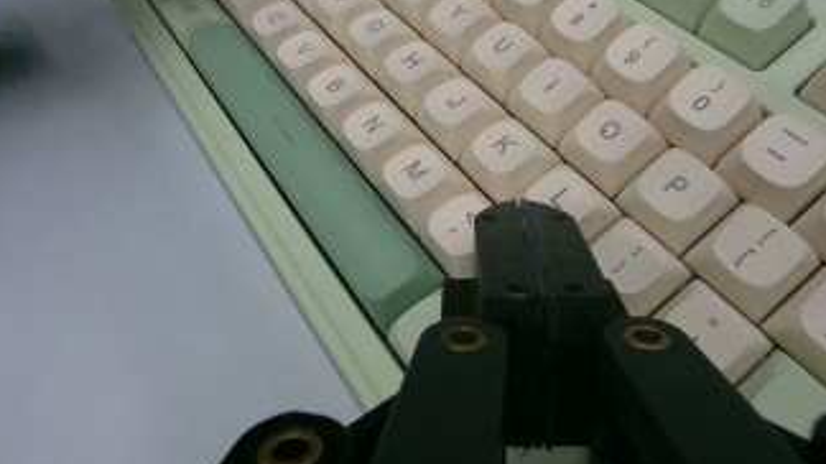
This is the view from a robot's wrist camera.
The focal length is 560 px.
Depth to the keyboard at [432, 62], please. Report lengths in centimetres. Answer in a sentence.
The camera sees the keyboard at [432, 62] at a depth of 14.4 cm.
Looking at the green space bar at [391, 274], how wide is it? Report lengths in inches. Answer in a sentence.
A grasp on the green space bar at [391, 274] requires a jaw opening of about 0.7 in.
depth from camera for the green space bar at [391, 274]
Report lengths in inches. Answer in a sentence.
Measured from the camera, the green space bar at [391, 274] is 4.6 in away.
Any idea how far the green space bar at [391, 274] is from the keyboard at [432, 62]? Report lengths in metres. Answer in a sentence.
distance from the green space bar at [391, 274] to the keyboard at [432, 62] is roughly 0.059 m
